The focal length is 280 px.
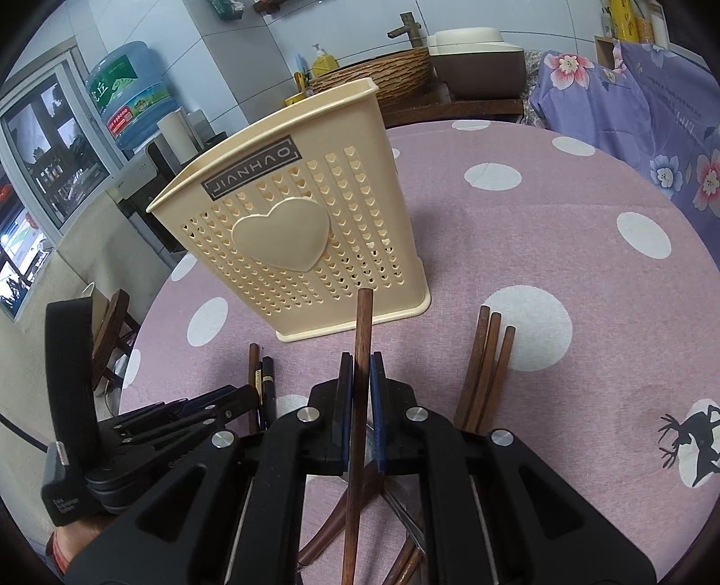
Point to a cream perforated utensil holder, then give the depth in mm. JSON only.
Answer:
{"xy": [292, 234], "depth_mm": 141}

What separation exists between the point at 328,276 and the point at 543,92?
2.203 feet

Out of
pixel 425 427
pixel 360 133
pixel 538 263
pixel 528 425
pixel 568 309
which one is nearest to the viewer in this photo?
pixel 425 427

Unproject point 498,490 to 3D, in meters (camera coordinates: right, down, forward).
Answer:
(0.033, 0.047, 0.047)

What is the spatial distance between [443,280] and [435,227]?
0.224 feet

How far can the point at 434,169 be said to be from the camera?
32.7cm

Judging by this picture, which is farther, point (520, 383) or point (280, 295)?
point (280, 295)

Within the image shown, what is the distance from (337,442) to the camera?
6.9cm

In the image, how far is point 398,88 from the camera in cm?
57.6

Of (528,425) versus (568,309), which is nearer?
(528,425)

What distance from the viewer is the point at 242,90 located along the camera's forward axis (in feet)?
2.21

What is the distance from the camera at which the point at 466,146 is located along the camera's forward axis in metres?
0.34

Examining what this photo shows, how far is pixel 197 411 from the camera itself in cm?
14.3

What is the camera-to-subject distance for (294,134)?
0.10m

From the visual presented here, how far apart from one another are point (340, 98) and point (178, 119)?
735 millimetres

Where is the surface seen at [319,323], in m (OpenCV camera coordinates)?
(-0.032, 0.025, 0.212)

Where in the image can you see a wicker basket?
(374, 77)

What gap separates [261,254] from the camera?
0.15m

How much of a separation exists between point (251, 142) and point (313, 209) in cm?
4.5
